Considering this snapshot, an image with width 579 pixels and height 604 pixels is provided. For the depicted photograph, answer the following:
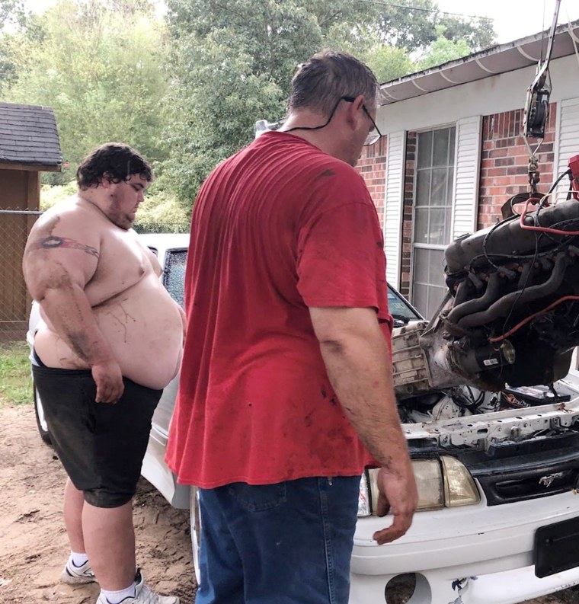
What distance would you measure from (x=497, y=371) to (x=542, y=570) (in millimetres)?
806

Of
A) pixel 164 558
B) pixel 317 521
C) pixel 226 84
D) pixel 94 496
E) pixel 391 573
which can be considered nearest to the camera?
pixel 317 521

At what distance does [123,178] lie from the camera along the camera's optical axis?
292cm

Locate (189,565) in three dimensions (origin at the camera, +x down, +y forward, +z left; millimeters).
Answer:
(1399, 3406, 532)

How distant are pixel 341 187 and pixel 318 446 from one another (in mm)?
669

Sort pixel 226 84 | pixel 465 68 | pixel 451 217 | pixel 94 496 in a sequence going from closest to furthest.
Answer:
pixel 94 496, pixel 465 68, pixel 451 217, pixel 226 84

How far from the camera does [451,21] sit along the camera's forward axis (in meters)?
39.7

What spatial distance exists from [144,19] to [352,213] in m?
39.8

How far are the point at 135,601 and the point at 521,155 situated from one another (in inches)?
186

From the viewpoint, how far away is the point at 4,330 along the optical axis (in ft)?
30.9

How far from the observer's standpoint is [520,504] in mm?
2598

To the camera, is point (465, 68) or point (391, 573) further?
point (465, 68)

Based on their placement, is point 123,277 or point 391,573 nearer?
point 391,573

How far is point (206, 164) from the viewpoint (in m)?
17.1

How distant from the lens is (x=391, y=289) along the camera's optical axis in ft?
14.4

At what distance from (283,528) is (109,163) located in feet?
6.22

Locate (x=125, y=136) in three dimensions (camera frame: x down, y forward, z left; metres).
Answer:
(-7.59, 29.47, 7.54)

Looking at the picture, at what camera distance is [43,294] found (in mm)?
2633

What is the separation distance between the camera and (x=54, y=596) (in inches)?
122

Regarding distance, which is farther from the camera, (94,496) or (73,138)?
(73,138)

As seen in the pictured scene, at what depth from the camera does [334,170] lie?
1.63 m

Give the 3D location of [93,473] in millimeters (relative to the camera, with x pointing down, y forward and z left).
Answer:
(743, 2783, 851)

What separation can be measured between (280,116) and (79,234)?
557 inches
